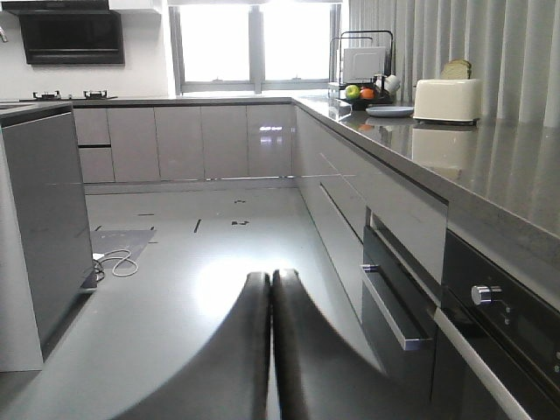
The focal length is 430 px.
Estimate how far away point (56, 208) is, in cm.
173.4
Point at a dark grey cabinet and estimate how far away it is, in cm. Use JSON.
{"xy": [39, 227], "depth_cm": 159.0}
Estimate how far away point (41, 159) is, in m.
1.61
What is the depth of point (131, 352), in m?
1.63
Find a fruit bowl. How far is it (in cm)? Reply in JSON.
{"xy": [363, 93], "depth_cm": 224.1}
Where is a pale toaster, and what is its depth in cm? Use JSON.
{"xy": [446, 98], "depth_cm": 153.3}
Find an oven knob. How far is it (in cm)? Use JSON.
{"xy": [483, 295], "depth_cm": 71.4}
